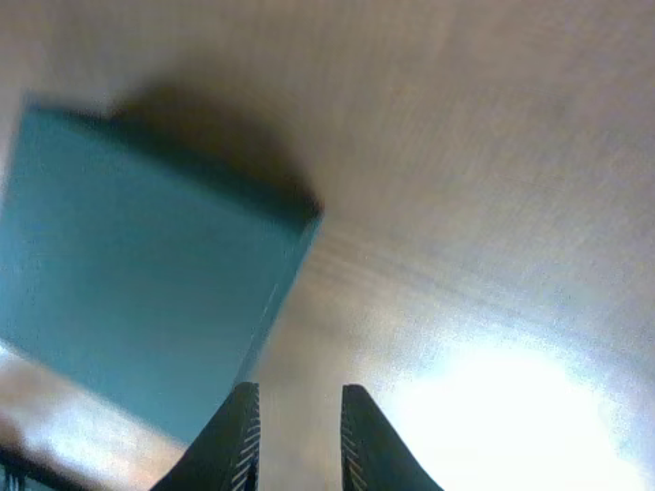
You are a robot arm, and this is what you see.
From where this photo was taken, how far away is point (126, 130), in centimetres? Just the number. 31.1
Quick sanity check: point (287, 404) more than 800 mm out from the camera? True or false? False.
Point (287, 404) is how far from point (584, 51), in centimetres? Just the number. 33.9
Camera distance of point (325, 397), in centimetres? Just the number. 37.3
